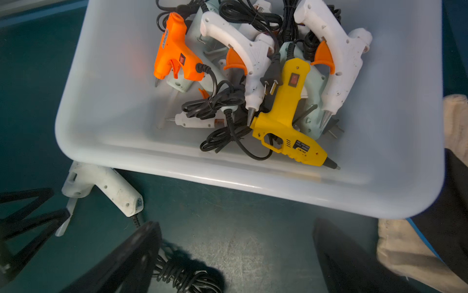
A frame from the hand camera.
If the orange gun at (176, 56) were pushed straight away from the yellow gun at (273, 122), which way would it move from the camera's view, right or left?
left
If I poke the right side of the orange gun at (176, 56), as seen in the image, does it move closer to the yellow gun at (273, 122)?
no
